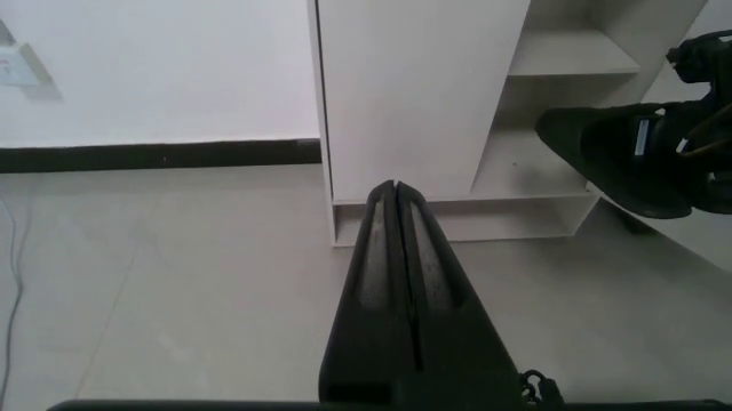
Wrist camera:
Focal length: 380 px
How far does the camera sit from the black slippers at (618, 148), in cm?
34.8 cm

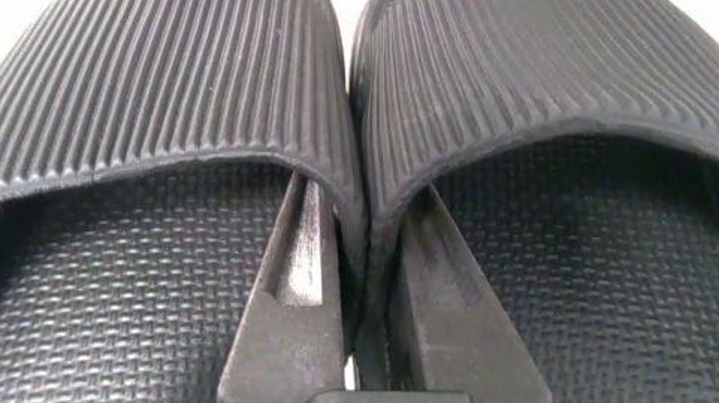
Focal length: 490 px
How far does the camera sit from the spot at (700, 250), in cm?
12.3 cm

